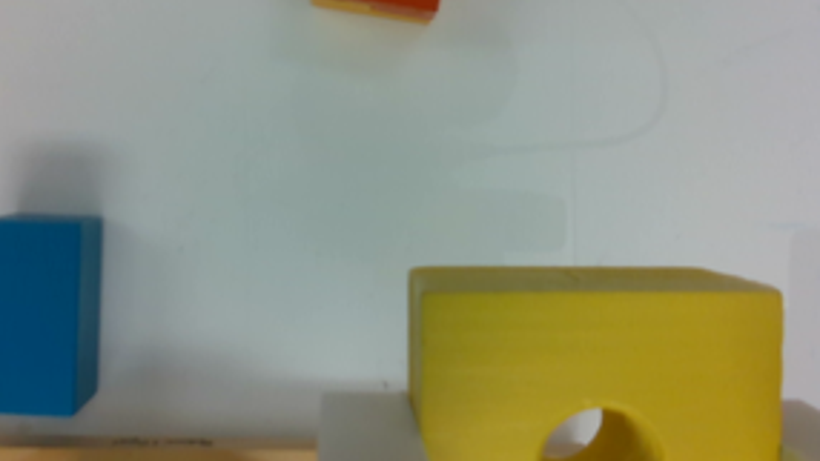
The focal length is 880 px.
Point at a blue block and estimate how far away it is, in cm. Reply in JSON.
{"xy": [41, 336], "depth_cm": 27.0}
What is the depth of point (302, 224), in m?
0.30
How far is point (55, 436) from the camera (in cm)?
29.9
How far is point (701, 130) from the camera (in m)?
0.30
